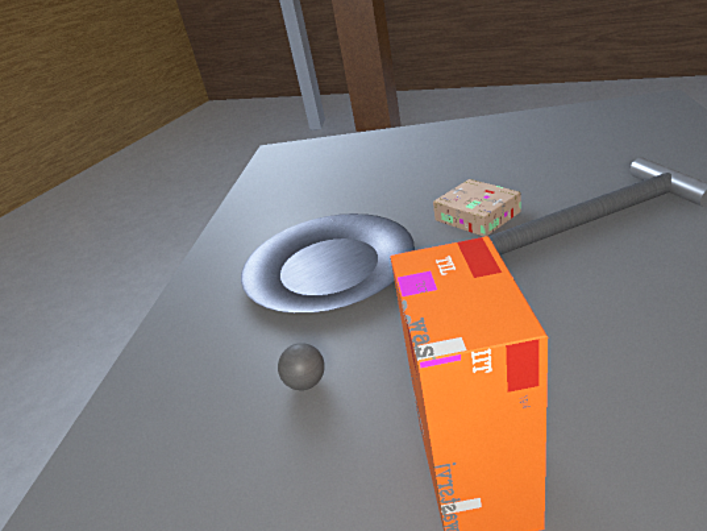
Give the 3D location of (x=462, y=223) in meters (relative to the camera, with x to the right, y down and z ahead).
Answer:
(0.138, -0.053, 0.678)

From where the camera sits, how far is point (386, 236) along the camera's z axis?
68.4 cm

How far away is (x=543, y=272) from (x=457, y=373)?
0.351 meters

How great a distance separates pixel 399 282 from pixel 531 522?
18.1 cm

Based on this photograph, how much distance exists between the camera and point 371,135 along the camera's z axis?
103.4cm

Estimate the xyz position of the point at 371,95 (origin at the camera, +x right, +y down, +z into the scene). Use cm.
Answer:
(9.1, -83.4, 264.8)

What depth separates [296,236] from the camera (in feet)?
2.382

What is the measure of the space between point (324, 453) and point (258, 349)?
16.0 centimetres

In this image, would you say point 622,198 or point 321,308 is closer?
point 321,308

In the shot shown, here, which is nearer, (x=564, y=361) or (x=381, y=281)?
(x=564, y=361)

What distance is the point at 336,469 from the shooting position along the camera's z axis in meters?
0.421

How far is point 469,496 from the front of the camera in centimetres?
32.4

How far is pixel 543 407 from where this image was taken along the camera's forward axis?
28.8cm

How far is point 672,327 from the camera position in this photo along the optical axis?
0.479m

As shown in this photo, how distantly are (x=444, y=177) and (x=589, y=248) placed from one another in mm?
280

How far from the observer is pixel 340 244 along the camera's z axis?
0.703 meters

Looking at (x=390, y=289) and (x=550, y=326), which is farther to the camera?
(x=390, y=289)
